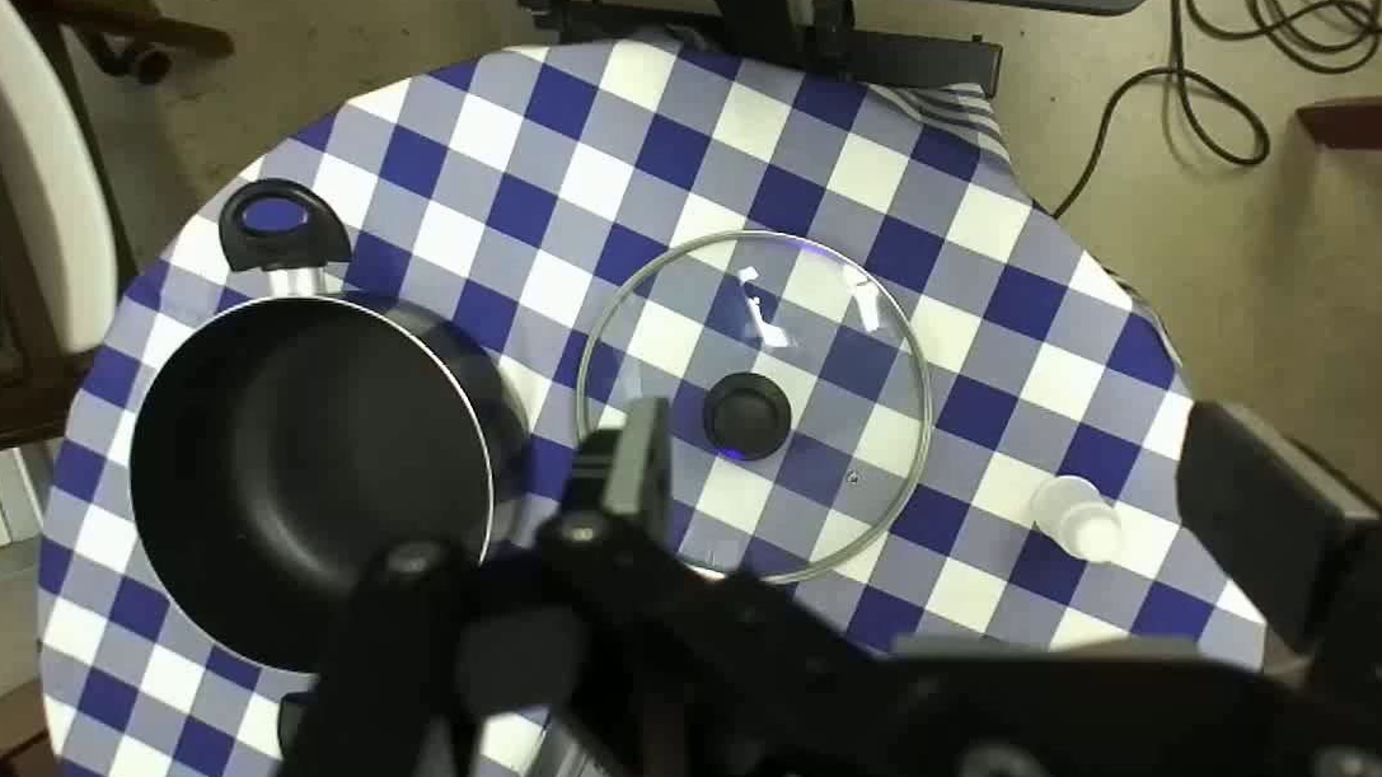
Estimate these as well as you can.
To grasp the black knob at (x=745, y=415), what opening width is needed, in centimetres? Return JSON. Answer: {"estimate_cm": 5.6}
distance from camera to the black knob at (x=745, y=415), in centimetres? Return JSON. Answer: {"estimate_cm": 57.8}
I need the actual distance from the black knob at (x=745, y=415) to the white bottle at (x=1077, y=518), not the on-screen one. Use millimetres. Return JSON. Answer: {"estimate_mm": 204}
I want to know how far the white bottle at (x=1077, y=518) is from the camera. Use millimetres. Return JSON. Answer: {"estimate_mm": 544}
